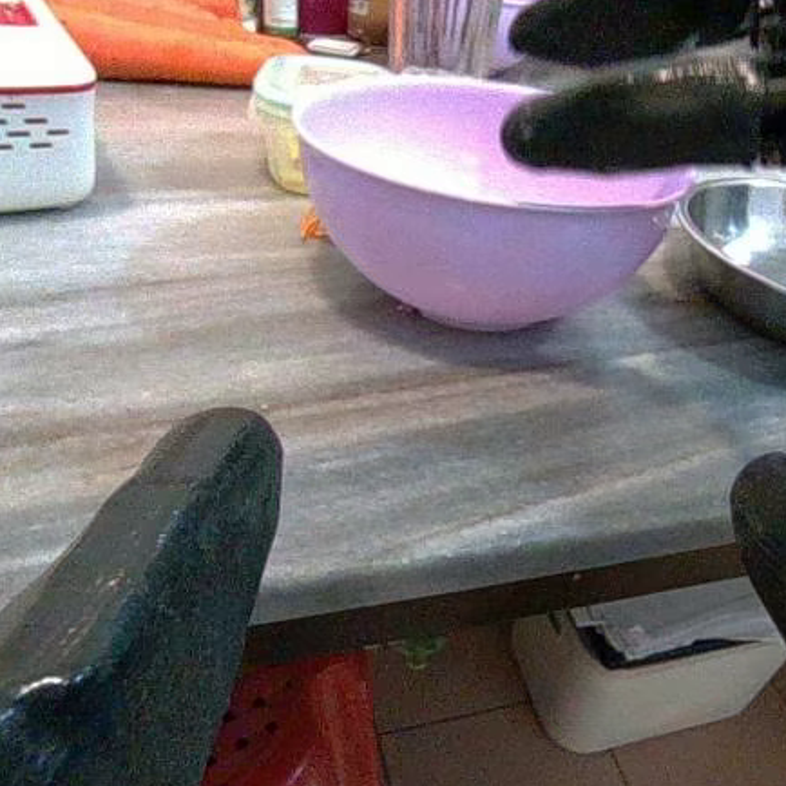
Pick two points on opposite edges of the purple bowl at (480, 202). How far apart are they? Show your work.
Actual size ≈ 12.8 cm
Edge pixels: (296, 107), (625, 278)
Size in the image = √((625 − 296)² + (278 − 107)²) = 371 px
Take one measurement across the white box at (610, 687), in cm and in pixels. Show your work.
Actual size ≈ 27.5 cm
Edge pixels: (525, 676), (745, 706)
Size in the image = √((745 − 525)² + (706 − 676)²) = 222 px
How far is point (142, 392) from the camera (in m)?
0.210
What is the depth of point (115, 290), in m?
0.252
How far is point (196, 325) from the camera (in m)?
0.242
